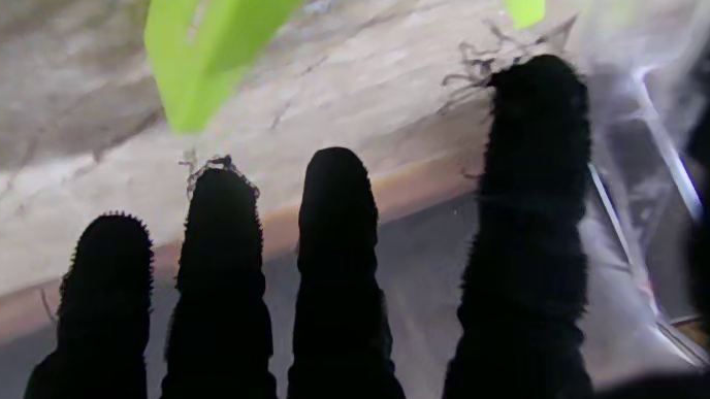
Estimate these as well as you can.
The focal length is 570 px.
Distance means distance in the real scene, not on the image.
The spot at (2, 263) lies at a distance from the spot at (84, 144) of about 16.0 centimetres.
The spot at (99, 136) lies at a distance from the spot at (98, 54) of about 5.7 centimetres.
The spot at (9, 218) lies at a distance from the spot at (38, 6) of about 15.9 centimetres.
Of the two, the spot at (38, 6) and the spot at (25, 187), the farther is the spot at (25, 187).
